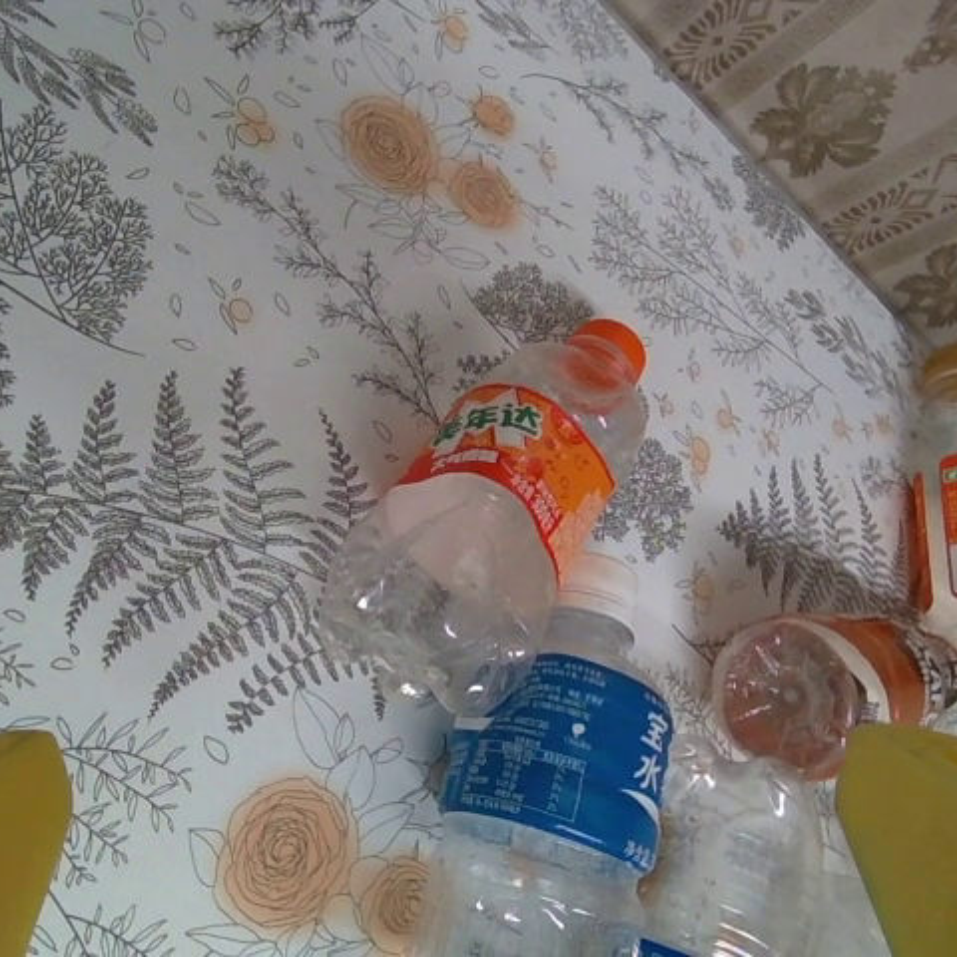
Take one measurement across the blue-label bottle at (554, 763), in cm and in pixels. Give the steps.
Actual span: about 5.8 cm
Edges: (452, 744), (660, 784)
Apparent span = sqrt((660 - 452)^2 + (784 - 744)^2) = 212 px
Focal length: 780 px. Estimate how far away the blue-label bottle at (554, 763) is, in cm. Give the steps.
Depth = focal length * actual span / apparent span = 780 * 5.8 / 212 = 21.3 cm
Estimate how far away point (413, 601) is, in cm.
19.0
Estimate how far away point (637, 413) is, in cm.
25.2
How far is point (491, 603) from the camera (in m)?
0.194
